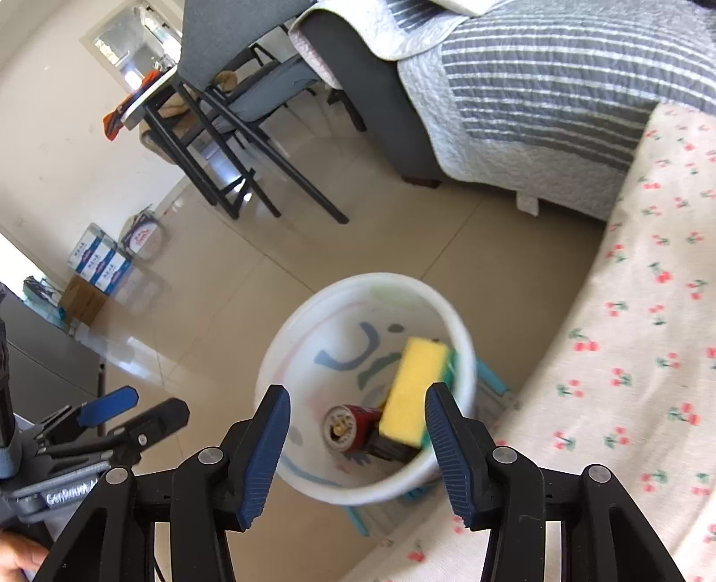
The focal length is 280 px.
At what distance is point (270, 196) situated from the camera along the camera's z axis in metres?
1.27

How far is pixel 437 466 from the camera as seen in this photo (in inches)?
7.10

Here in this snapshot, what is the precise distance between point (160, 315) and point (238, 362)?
713 mm

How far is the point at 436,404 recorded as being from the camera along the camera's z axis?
3.84 inches

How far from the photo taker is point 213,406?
2.540 ft

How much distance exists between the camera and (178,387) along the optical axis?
0.90 meters

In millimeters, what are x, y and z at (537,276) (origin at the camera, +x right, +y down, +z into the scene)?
(325, -44, 530)

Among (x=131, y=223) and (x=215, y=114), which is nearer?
(x=215, y=114)

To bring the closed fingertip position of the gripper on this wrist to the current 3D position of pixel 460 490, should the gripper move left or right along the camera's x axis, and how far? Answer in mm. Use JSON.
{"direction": "right", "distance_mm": 24}

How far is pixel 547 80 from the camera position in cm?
29.4

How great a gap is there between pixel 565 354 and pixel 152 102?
152.2 cm

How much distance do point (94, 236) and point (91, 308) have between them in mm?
537

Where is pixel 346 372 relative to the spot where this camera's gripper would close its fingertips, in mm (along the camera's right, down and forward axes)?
(-16, 46, 239)

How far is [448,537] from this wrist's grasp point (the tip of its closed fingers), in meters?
0.10

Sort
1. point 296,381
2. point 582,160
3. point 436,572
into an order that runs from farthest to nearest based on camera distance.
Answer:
1. point 582,160
2. point 296,381
3. point 436,572

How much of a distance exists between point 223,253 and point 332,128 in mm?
795

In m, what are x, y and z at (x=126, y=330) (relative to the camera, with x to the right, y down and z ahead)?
(-1.266, 0.161, 1.439)

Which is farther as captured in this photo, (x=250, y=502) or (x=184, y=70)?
(x=184, y=70)

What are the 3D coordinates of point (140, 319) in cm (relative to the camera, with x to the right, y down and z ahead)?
(-110.6, 9.6, 138.1)

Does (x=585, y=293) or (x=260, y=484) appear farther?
(x=585, y=293)

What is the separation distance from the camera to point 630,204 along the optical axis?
0.17 m

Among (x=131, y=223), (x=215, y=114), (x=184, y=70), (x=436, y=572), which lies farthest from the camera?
(x=131, y=223)

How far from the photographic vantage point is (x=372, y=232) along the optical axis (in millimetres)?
827

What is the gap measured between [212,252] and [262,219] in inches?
11.12

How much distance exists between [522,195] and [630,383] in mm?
493

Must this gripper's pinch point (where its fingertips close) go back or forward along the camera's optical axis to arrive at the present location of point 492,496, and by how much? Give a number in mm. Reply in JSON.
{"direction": "back", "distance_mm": 70}

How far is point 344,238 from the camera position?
34.18 inches
